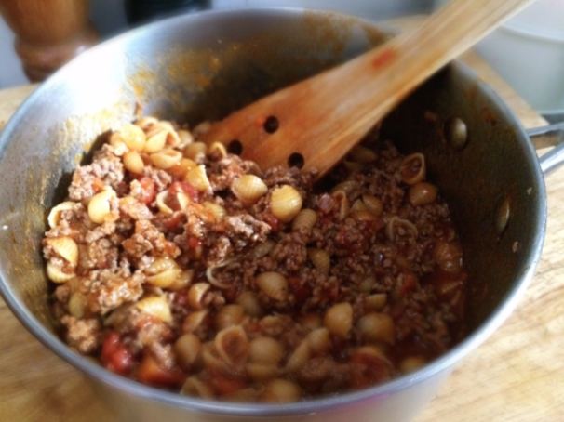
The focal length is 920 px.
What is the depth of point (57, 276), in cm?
35.8
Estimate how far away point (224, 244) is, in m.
0.37
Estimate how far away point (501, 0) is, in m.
0.34
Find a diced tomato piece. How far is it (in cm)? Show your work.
Position in the image: (158, 374)
Opposite edges: (139, 367), (183, 381)
Size in the image = sqrt((183 - 139)^2 + (381 - 367)^2) = 46 px
Actual size ≈ 1.7 cm
Distance = focal length * actual size / size in the image = 920 * 1.7 / 46 = 34.0 cm
